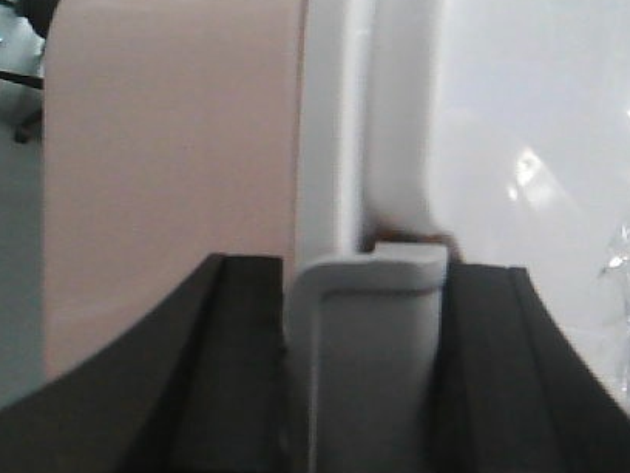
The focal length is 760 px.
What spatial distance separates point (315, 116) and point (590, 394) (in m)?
0.06

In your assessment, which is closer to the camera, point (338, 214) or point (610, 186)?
point (338, 214)

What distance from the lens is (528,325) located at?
0.10 meters

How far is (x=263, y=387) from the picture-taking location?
90mm

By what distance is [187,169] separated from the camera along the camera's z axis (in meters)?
0.17

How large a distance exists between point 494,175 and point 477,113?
15mm

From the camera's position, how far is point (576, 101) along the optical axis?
15.5 centimetres

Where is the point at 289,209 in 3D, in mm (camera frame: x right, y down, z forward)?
(-4, -5, 129)

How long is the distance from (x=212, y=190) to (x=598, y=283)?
0.09m

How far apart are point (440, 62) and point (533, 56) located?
3.0 centimetres

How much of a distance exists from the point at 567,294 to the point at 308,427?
0.09 meters

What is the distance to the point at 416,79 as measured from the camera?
116 mm

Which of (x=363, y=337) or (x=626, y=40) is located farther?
(x=626, y=40)

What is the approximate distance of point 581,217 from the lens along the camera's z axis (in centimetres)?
16.7

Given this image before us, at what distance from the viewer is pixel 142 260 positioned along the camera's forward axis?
0.19 meters

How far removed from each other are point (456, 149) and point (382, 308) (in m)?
0.03

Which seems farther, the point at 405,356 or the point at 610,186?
the point at 610,186

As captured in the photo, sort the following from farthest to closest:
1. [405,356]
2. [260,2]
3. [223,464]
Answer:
[260,2]
[405,356]
[223,464]

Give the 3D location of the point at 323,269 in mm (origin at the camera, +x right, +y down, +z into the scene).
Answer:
(1, 5, 107)

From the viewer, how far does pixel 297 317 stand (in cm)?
10.7

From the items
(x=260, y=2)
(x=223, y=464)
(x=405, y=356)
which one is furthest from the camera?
(x=260, y=2)

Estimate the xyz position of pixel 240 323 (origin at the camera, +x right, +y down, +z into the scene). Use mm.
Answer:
(-10, 11, 102)

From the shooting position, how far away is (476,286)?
0.10m
